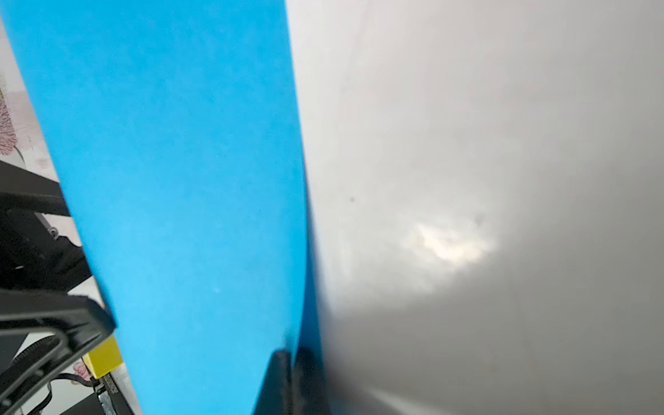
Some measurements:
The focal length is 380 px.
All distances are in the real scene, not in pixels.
The Euclidean distance from pixel (72, 68) to pixel (172, 264) measures 53mm.
The Euclidean distance from pixel (312, 140) to pixel (349, 188) measures 11mm.
The Euclidean distance from pixel (236, 20) to pixel (52, 64) measures 57mm.
